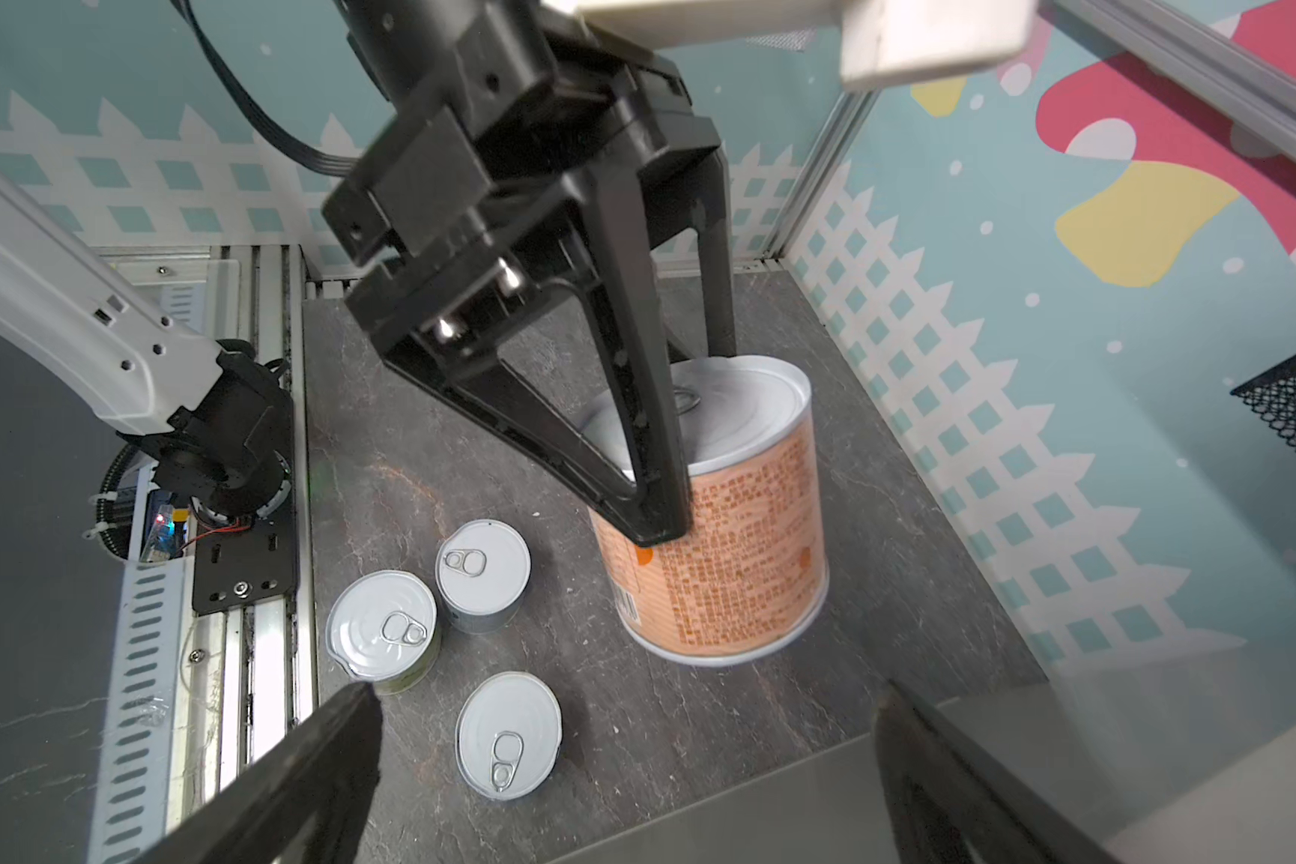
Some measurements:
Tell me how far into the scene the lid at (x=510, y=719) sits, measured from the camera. About 36 centimetres from the camera.
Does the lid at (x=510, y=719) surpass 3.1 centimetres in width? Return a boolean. true
